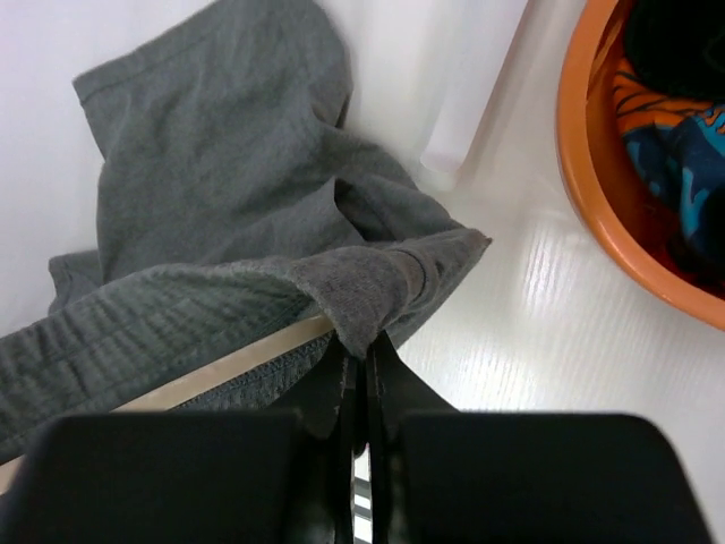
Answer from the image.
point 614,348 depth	0.301 meters
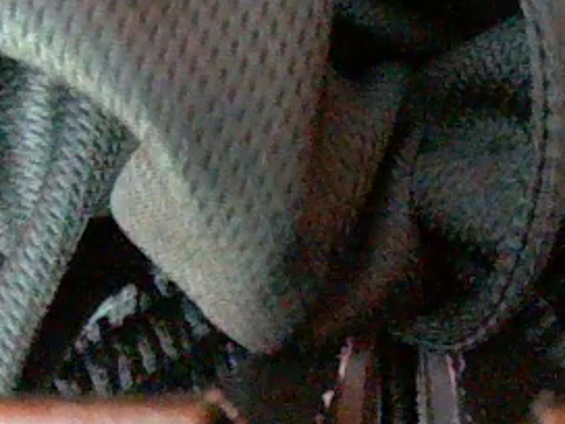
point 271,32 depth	0.099 meters
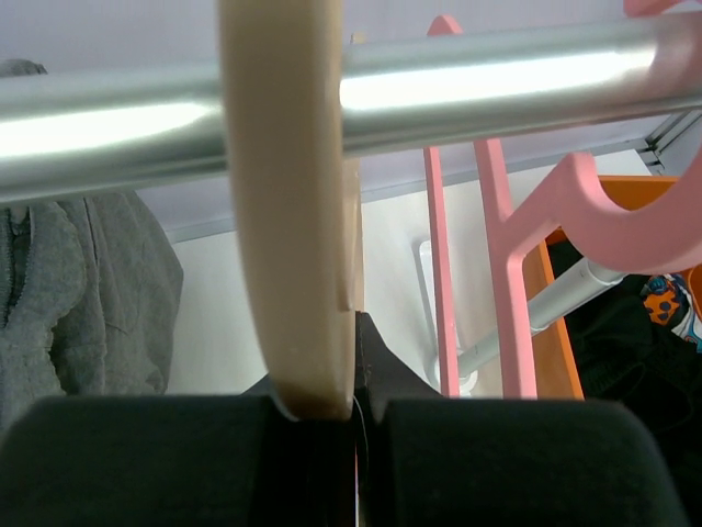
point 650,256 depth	0.098 meters
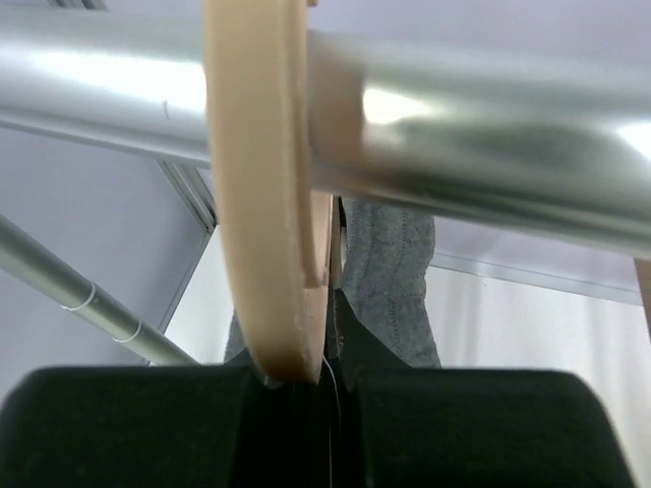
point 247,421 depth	0.035 meters
